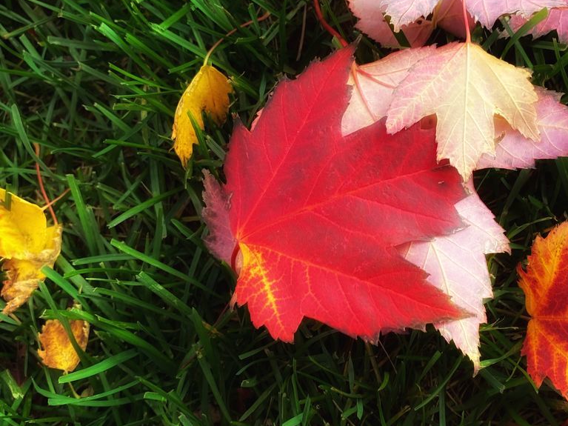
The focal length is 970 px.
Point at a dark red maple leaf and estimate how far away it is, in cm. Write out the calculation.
Pixel: (331, 213)
Opposite edges: (274, 90), (385, 330)
Size in the image = √((385 - 274)² + (330 - 90)²) = 264 px
True size ≈ 7.2 cm
Depth = focal length × true size / size in the image = 970 × 7.2 / 264 = 26.5 cm
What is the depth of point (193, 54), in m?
0.322
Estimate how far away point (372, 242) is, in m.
0.261
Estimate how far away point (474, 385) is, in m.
0.299
